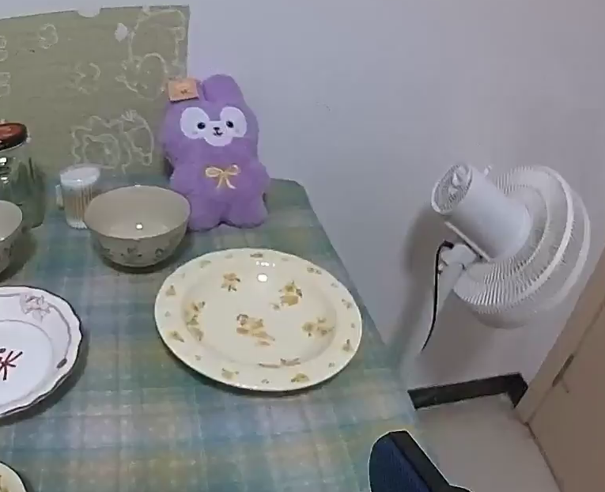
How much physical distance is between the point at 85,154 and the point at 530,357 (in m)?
1.35

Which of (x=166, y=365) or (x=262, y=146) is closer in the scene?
(x=166, y=365)

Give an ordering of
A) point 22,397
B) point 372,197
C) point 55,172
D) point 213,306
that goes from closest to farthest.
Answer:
point 22,397 < point 213,306 < point 55,172 < point 372,197

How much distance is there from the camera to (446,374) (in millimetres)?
1315

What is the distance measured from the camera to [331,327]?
49.2 centimetres

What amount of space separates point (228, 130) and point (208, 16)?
0.577 feet

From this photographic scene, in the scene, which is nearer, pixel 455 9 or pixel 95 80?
pixel 95 80

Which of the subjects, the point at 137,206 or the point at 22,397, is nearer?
the point at 22,397

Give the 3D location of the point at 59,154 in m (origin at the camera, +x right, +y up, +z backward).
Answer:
(-0.365, 0.149, -0.677)

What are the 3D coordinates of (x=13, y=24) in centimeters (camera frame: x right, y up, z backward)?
(-37.9, 32.8, -54.9)

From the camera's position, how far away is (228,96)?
66.7 centimetres

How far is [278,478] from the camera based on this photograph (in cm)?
36.1

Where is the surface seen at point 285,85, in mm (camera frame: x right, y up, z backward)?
(-17, 248, -729)

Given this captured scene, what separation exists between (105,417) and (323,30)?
61.0cm

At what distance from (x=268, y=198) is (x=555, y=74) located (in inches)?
25.60

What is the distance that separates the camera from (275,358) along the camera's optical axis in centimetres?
46.5

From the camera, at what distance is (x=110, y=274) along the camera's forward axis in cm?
54.1

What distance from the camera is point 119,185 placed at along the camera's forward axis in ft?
2.32

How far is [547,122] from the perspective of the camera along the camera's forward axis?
0.91 metres

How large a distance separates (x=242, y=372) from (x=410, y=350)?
849 mm

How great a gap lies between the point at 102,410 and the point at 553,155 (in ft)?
3.27

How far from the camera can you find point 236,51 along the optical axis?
2.222 ft

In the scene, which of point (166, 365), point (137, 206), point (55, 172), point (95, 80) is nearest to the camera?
point (166, 365)
